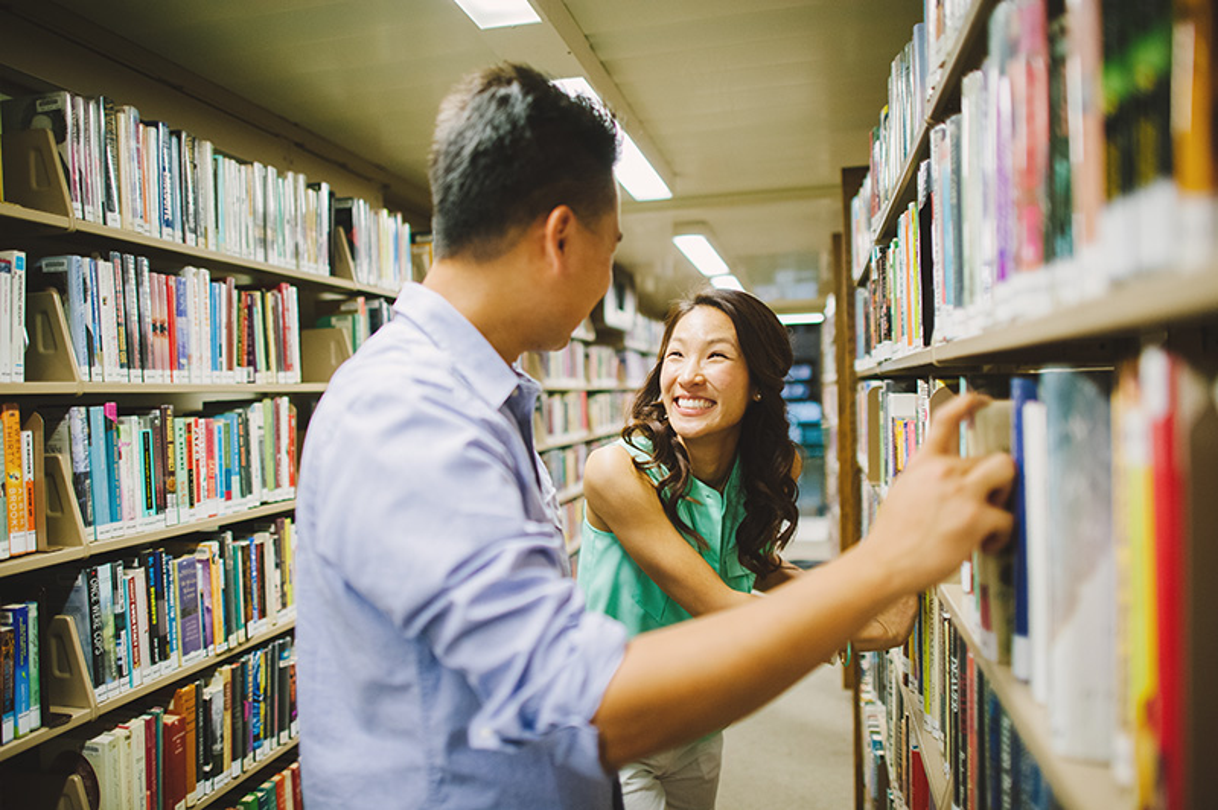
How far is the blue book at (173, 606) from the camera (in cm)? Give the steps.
Edges: (171, 557), (175, 669)
Real size ≈ 30.8 cm
Size in pixels = √((175 − 171)² + (669 − 557)²) = 112 px
Focal length ≈ 700 px
Distance = focal length × real size / size in pixels = 700 × 30.8 / 112 = 192.5 cm
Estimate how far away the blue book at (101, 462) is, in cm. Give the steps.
Edges: (95, 406), (103, 534)
Real size ≈ 31.8 cm
Size in pixels = √((103 − 95)² + (534 − 406)²) = 128 px
Distance = focal length × real size / size in pixels = 700 × 31.8 / 128 = 173.9 cm
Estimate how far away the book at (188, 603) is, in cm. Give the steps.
Edges: (185, 555), (193, 659)
Real size ≈ 29.5 cm
Size in pixels = √((193 − 185)² + (659 − 555)²) = 104 px
Distance = focal length × real size / size in pixels = 700 × 29.5 / 104 = 198.6 cm
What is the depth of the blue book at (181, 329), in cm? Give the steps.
Edges: (182, 276), (184, 382)
Real size ≈ 30.2 cm
Size in pixels = √((184 − 182)² + (382 − 276)²) = 106 px
Distance = focal length × real size / size in pixels = 700 × 30.2 / 106 = 199.4 cm
